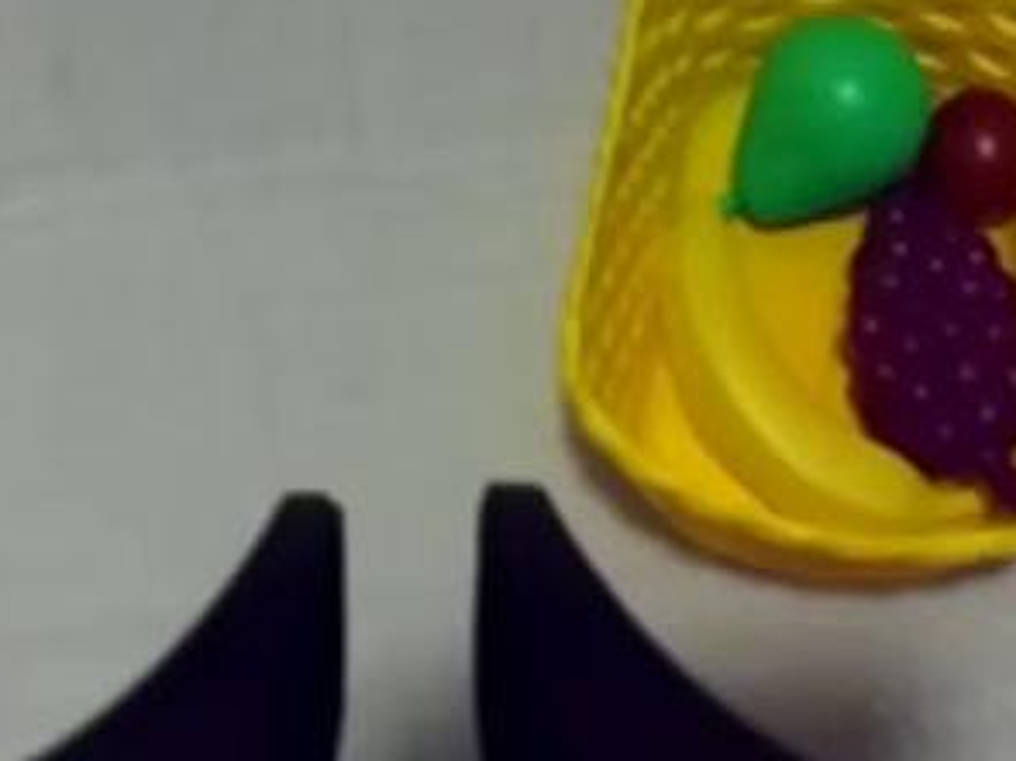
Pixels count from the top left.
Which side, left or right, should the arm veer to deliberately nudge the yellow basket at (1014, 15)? right
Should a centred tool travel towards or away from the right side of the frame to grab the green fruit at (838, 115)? towards
